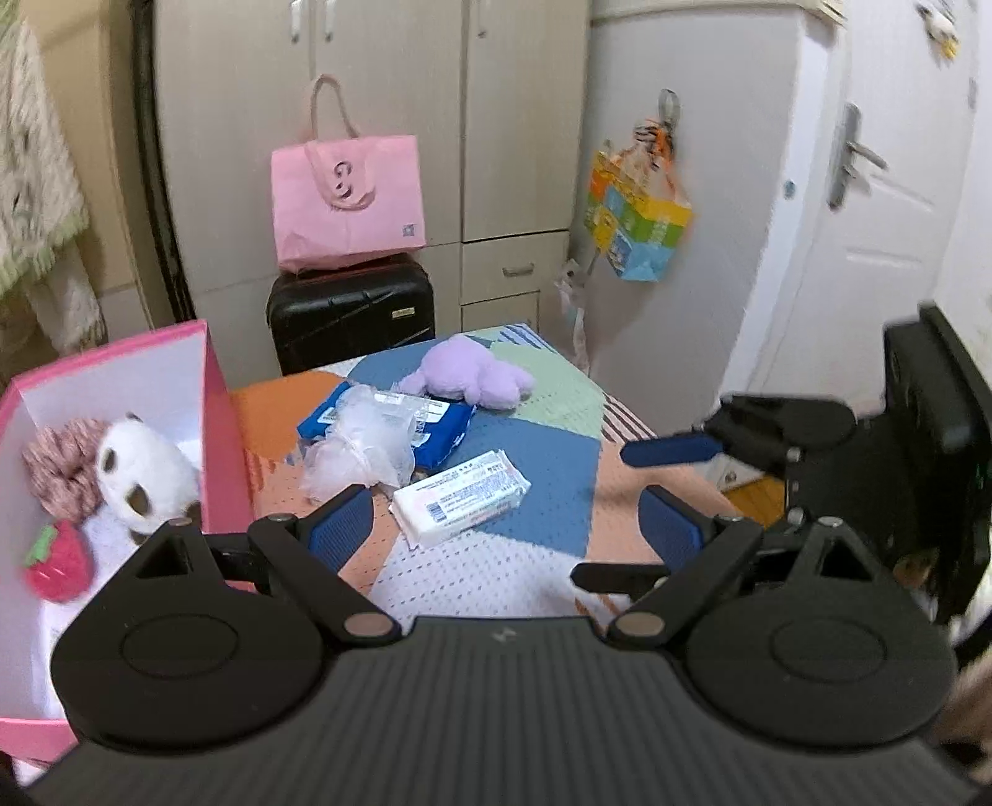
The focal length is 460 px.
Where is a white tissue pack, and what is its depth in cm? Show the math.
Pixel: (462, 496)
Edge pixels: (399, 526), (518, 470)
Size in the image = sqrt((518 - 399)^2 + (526 - 470)^2) = 132 px
Physical size ≈ 9.0 cm
Depth = focal length * physical size / size in the image = 460 * 9.0 / 132 = 31.4 cm
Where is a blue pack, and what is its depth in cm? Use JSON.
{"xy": [444, 428], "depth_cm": 35.5}
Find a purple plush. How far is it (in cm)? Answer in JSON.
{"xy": [469, 372], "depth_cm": 39.7}
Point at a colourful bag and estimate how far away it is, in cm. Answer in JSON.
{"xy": [636, 217], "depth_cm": 86.0}
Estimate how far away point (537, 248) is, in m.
1.284
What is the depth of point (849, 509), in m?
0.144
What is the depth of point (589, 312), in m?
1.334
